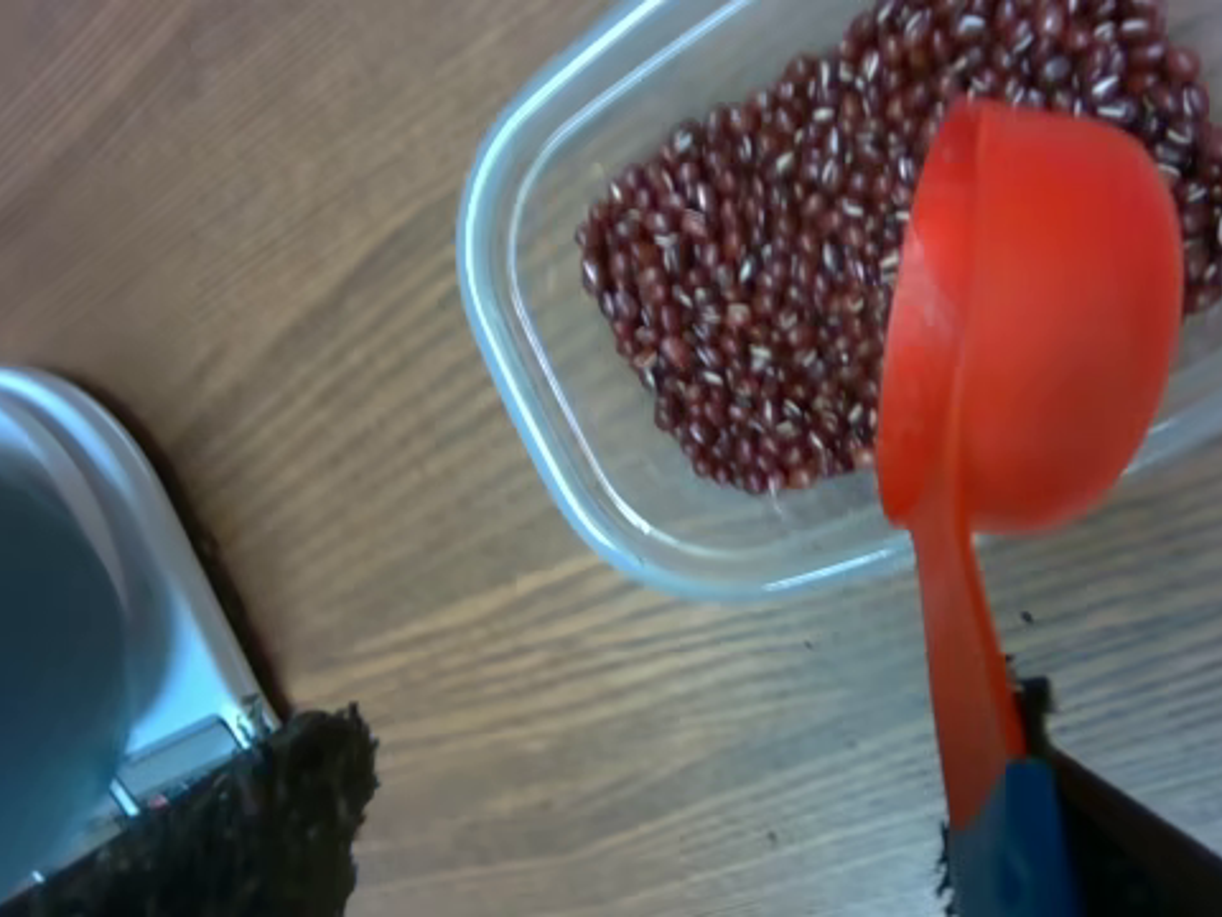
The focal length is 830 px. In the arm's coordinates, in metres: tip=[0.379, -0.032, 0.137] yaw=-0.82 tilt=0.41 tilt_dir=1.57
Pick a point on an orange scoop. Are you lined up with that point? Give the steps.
Orange scoop: at (1039, 291)
Spot straight below the gripper: (789, 575)
Error right in the picture ≈ 0.039 m
Error up in the picture ≈ 0.054 m
Picture right, in the arm's axes = (cos(yaw), sin(yaw)) = (cos(-0.82), sin(-0.82)) = (0.682, -0.731)
Picture up, in the arm's axes = (-sin(yaw), cos(yaw)) = (0.731, 0.682)
Move = error right * picture right + error up * picture up = 0.039 * (0.682, -0.731) + 0.054 * (0.731, 0.682) = (0.066, 0.008) m
Goal = tip + move = (0.379, -0.032) + (0.066, 0.008) = (0.445, -0.024) m
Length of the move = sqrt(0.066^2 + 0.008^2) = 0.066 m
Lined up (within 0.02 m)? 0.066 >= 0.02, so no
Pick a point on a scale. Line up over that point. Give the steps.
Scale: at (3, 416)
Spot straight below the gripper: (789, 575)
Error right in the picture ≈ -0.277 m
Error up in the picture ≈ 0.019 m
Picture right, in the arm's axes = (cos(yaw), sin(yaw)) = (cos(-0.82), sin(-0.82)) = (0.682, -0.731)
Picture up, in the arm's axes = (-sin(yaw), cos(yaw)) = (0.731, 0.682)
Move = error right * picture right + error up * picture up = -0.277 * (0.682, -0.731) + 0.019 * (0.731, 0.682) = (-0.175, 0.215) m
Goal = tip + move = (0.379, -0.032) + (-0.175, 0.215) = (0.204, 0.183) m
Length of the move = sqrt((-0.175)^2 + 0.215^2) = 0.277 m
Lined up before the move (within 0.02 m)? 0.277 >= 0.02, so no
